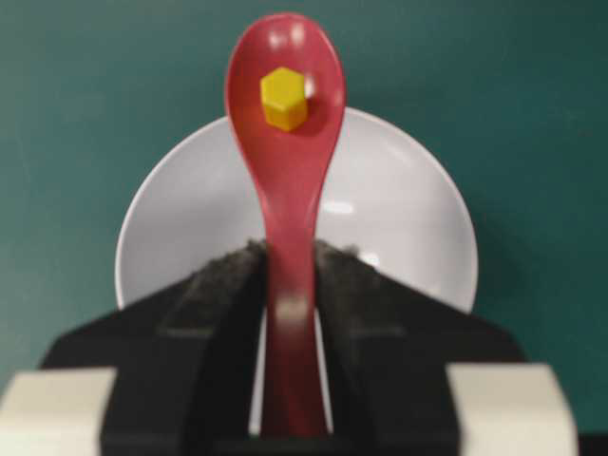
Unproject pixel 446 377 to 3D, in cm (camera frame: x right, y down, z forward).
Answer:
(1.8, 1.8, 7.8)

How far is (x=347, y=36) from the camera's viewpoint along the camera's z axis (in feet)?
1.341

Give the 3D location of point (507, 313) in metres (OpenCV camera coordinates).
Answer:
(0.109, 0.040, 0.325)

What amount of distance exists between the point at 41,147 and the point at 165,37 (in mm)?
110

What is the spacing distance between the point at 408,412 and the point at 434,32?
1.238 feet

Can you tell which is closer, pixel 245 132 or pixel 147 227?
pixel 245 132

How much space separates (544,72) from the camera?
1.280 feet

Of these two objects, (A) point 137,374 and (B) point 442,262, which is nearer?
(A) point 137,374

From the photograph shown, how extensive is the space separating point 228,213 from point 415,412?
0.881ft

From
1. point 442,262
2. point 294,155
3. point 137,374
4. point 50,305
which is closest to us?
point 137,374

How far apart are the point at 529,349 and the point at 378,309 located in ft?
0.799

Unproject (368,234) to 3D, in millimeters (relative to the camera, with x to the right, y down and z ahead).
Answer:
(36, -2, 334)

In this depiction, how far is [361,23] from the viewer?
413mm

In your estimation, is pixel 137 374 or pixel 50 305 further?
pixel 50 305

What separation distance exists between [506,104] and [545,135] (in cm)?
3.0

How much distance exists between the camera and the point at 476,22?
0.410m

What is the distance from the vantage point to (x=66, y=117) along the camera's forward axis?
1.284 feet

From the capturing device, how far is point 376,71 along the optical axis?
0.395 meters

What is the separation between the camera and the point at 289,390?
0.150 m

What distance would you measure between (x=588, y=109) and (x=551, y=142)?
0.114ft

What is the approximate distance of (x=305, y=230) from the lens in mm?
164

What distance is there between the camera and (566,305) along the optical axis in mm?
325

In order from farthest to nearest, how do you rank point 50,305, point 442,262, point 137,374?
point 50,305 → point 442,262 → point 137,374
